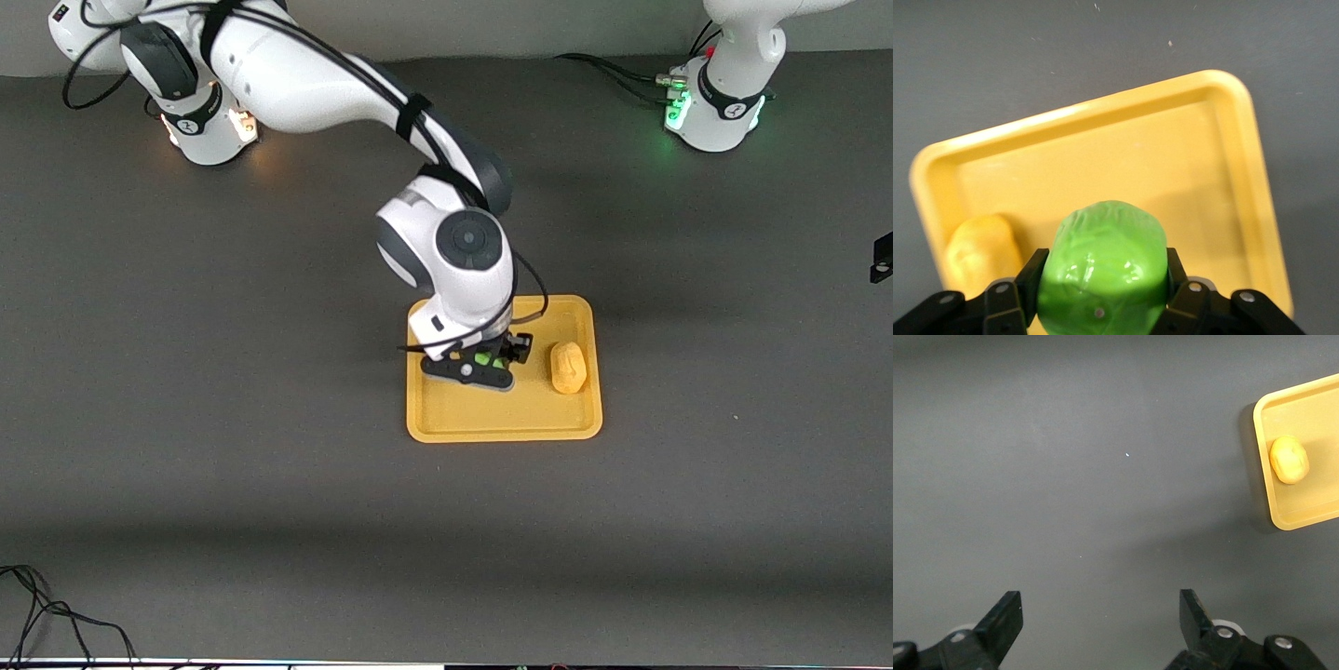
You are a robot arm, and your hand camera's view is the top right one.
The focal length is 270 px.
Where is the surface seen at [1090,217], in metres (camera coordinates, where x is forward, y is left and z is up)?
(0.140, 0.014, -0.026)

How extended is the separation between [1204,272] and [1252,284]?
50 mm

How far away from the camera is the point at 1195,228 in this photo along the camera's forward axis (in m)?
0.277

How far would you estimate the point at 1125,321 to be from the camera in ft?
0.392

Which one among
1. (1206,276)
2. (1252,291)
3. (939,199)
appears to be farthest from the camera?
(1206,276)

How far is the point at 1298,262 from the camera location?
10.93 inches

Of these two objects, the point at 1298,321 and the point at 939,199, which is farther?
the point at 1298,321

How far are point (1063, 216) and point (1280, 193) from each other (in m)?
0.224

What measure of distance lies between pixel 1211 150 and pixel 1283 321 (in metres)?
0.194

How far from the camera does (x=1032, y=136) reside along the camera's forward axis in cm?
26.1

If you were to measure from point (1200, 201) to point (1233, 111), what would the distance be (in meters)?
0.093

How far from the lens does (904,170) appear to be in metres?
0.289

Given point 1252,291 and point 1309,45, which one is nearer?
point 1252,291

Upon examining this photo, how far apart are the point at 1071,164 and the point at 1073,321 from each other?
177mm

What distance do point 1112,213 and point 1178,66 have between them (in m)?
0.183

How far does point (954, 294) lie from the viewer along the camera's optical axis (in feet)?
0.352

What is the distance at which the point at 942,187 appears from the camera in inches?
10.39

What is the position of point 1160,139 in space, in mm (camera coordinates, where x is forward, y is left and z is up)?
(270, -42, 29)

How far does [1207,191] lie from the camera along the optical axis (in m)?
0.272

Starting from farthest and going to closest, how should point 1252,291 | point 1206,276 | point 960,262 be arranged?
point 1206,276
point 960,262
point 1252,291

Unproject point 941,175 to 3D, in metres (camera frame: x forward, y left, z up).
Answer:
(0.266, 0.175, -0.007)

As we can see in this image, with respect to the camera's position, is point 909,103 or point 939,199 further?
point 909,103

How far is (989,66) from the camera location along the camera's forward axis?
0.897 ft
